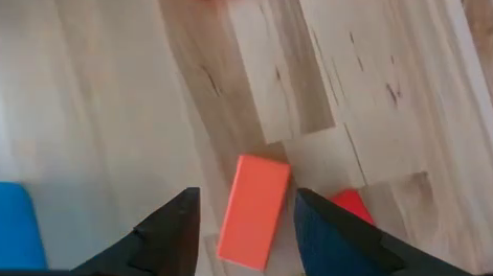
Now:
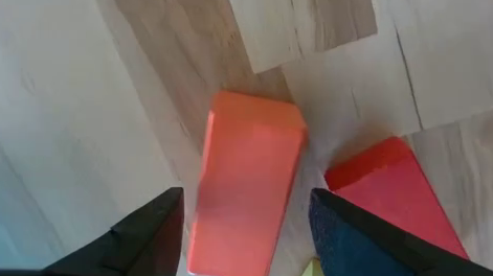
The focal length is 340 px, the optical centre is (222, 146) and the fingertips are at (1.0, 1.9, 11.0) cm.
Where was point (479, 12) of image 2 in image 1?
[390, 120]
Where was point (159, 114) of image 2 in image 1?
[209, 165]
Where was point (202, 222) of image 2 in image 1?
[228, 224]
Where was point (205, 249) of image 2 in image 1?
[228, 243]
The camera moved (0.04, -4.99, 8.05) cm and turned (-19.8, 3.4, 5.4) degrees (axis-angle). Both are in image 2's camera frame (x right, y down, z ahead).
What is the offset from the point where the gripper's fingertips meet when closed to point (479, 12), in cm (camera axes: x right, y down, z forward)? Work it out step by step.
Match in image 1: (390, 120)
Lens distortion: small
With the camera's turn undone = (390, 120) rotated by (19.8, -3.4, -5.4) degrees = (372, -21)
Shift in x = 372 - 479 = -107 px
Pixels from centre = 372 - 222 = 150 px
Depth = (focal length * move right - pixels from centre * move ahead) / shift = (340 * 0.04 - 150 * 8.05) / (-107) = (13.6 - 1207.5) / (-107) = -1193.9 / (-107) = 11.2 cm
Right of the camera ≈ 8.6 cm
Down from the camera ≈ -4.5 cm
From the fingertips = (right, down, depth) - fingertips = (8.6, -4.5, 11.2) - (1.0, 1.9, 11.0) = (7.6, -6.4, 0.2) cm
Would closing now pinch that exact spot? no
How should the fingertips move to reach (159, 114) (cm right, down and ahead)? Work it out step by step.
Match in image 1: (209, 165)
Lens distortion: small
With the camera's turn undone = (209, 165) rotated by (19.8, -3.4, -5.4) degrees = (184, 47)
Shift in y = 47 - 114 = -67 px
Pixels from centre = 47 - 146 = -99 px
Depth = (focal length * move down - pixels from centre * move ahead) / shift = (340 * (-4.99) - (-99) * 8.05) / (-67) = (-1696.6 - (-796.95)) / (-67) = -899.65 / (-67) = 13.4 cm
Right of the camera = (x - centre x) * depth / focal length = (159 - 222) * 13.4 / 340 = -2.5 cm
Down from the camera = (y - centre y) * depth / focal length = (114 - 146) * 13.4 / 340 = -1.3 cm
From the fingertips = (right, down, depth) - fingertips = (-2.5, -1.3, 13.4) - (1.0, 1.9, 11.0) = (-3.5, -3.2, 2.4) cm
Would closing now pinch that exact spot? no
